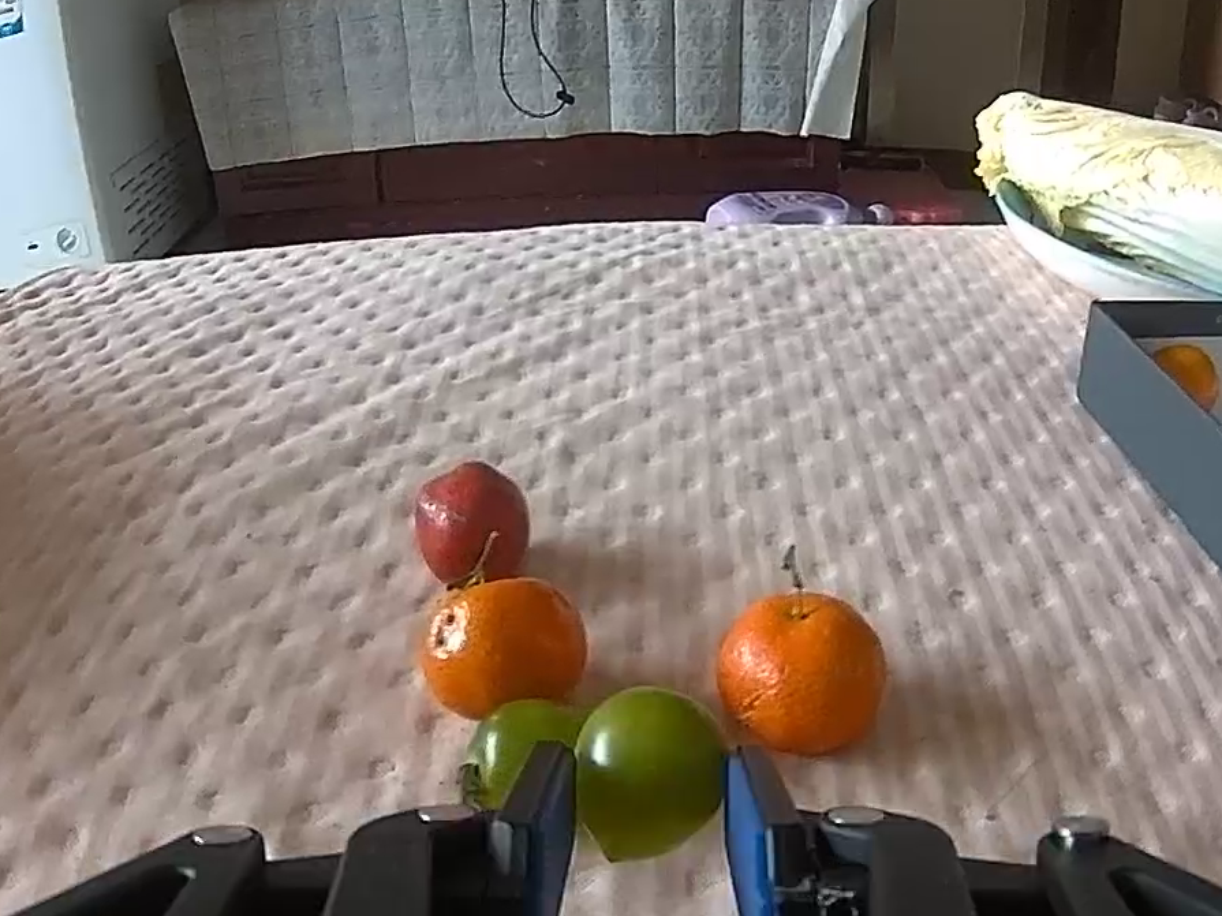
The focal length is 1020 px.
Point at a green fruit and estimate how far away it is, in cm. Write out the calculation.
Position in the image: (650, 748)
Edge pixels: (650, 687), (650, 856)
Span in the image = 856 - 687 = 169 px
Physical span ≈ 2.7 cm
Depth = focal length × physical span / span in the image = 1020 × 2.7 / 169 = 16.3 cm
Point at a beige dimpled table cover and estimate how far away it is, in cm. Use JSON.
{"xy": [104, 589], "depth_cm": 28.7}
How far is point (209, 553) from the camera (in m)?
0.303
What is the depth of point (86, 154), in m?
1.444
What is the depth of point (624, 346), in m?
0.412
